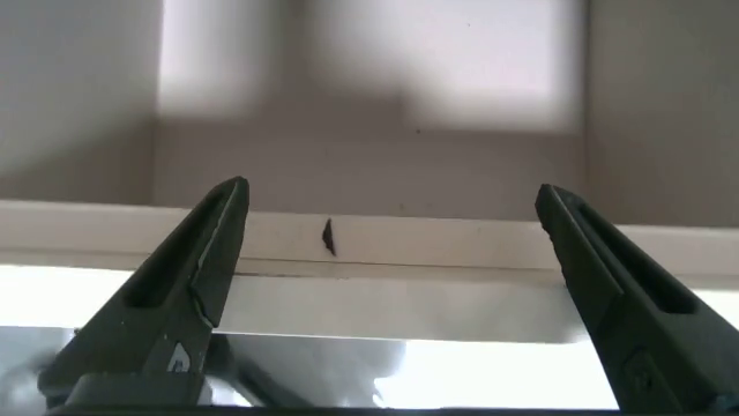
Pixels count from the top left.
Input: Which of these two is further from the camera: the spot at pixel (609, 132), the spot at pixel (664, 190)? Use a full sentence.
Output: Between the spot at pixel (609, 132) and the spot at pixel (664, 190), the one lying at greater depth is the spot at pixel (609, 132).
Input: How far away from the viewer does the spot at pixel (200, 143) sit? Use a full sentence.
Output: Seen from the camera, the spot at pixel (200, 143) lies at a depth of 11 in.
Input: So how far away from us is the spot at pixel (561, 44) in this picture? Use a full sentence.
Output: Seen from the camera, the spot at pixel (561, 44) lies at a depth of 10 in.
